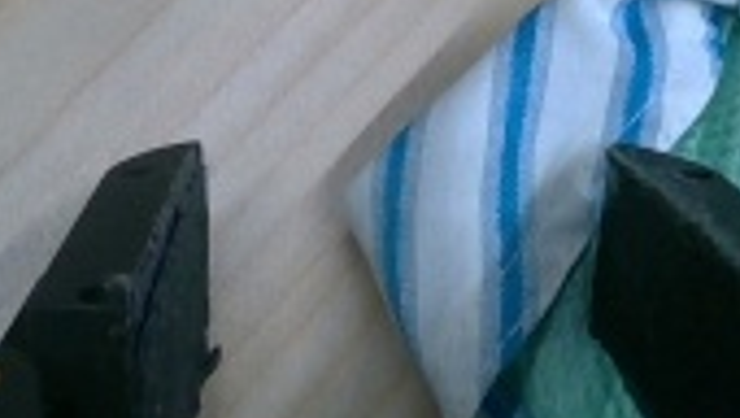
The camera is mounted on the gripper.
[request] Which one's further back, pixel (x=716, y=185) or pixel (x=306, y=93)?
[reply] Pixel (x=306, y=93).
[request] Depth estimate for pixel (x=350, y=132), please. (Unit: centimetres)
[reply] About 12.3 centimeters.
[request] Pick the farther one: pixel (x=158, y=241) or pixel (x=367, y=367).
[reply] Pixel (x=367, y=367).
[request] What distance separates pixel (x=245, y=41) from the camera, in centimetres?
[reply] About 12.6 centimeters.
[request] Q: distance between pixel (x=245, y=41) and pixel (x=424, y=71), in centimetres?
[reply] About 2.5 centimeters.
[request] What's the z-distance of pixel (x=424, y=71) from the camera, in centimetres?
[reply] About 12.9 centimeters.
